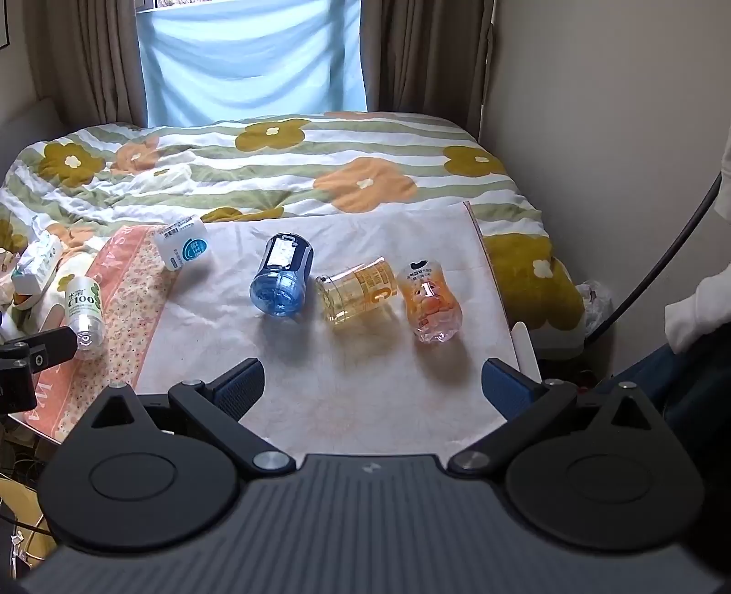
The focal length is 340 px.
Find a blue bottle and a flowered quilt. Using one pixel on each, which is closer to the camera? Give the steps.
Blue bottle: pixel (278, 289), depth ~ 36.8 cm
Flowered quilt: pixel (90, 182), depth ~ 91.0 cm
Depths: 36.8 < 91.0
Closer: blue bottle
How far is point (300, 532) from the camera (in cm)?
4.1
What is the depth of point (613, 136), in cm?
63.5
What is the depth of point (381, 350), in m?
0.37
